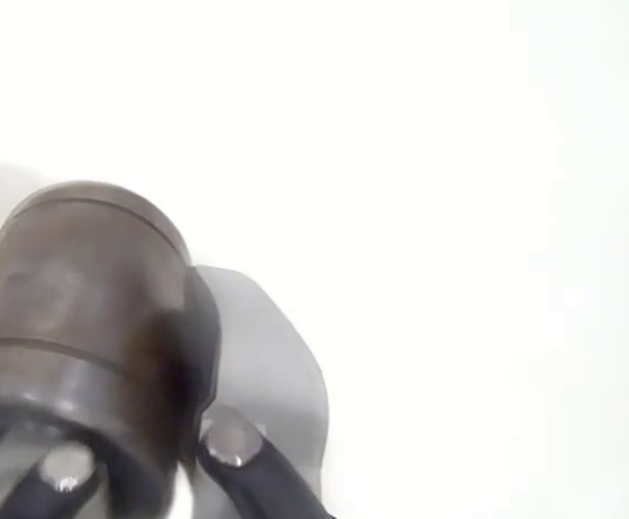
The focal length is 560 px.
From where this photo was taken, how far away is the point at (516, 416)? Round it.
Roughly 46 cm.
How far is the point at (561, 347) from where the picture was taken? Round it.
Roughly 48 cm.
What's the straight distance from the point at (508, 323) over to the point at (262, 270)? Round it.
Roughly 20 cm.
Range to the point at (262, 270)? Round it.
Roughly 40 cm.
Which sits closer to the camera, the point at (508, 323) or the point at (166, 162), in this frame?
The point at (166, 162).
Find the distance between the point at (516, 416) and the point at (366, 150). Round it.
Roughly 23 cm.
